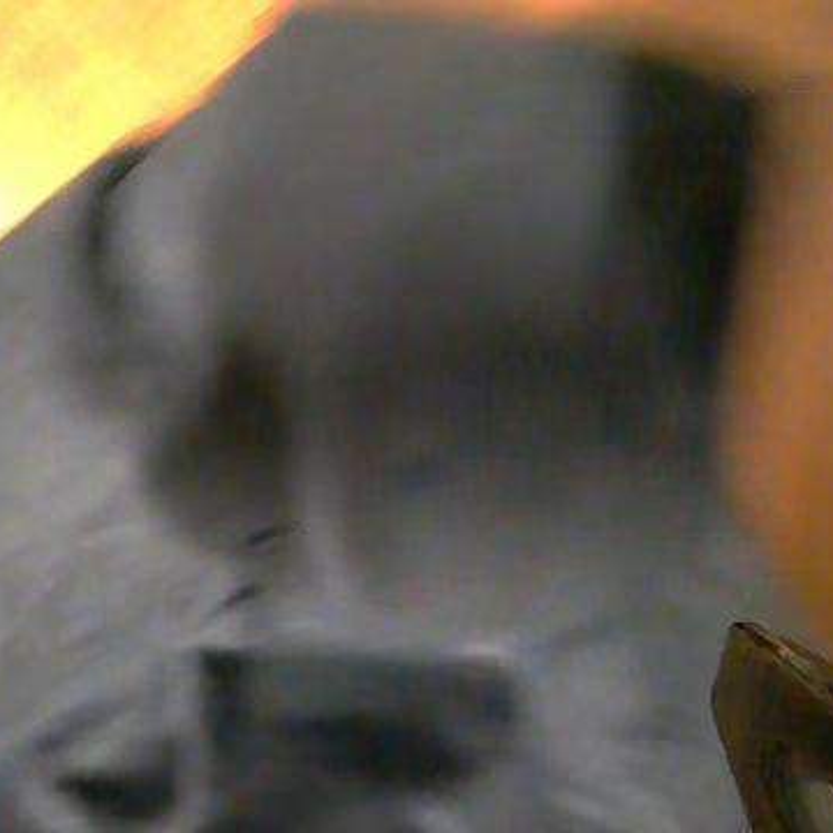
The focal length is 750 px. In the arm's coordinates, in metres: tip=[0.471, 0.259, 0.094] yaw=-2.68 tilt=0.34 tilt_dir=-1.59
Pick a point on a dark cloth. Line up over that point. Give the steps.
Dark cloth: at (292, 406)
Where the gripper would land: (277, 493)
Offset right in the picture ≈ 0.004 m
Offset up in the picture ≈ 0.024 m
Picture right, in the arm's axes = (cos(yaw), sin(yaw)) = (cos(-2.68), sin(-2.68)) = (-0.895, -0.445)
Picture up, in the arm's axes = (-sin(yaw), cos(yaw)) = (0.445, -0.895)
Move = offset right × picture right + offset up × picture up = 0.004 × (-0.895, -0.445) + 0.024 × (0.445, -0.895) = (0.007, -0.023) m
New position = tip + move = (0.471, 0.259) + (0.007, -0.023) = (0.478, 0.236) m
Length of the move = √(0.007² + (-0.023)²) = 0.024 m
Lined up to begin with (within 0.02 m)? 0.024 ≥ 0.02, so no
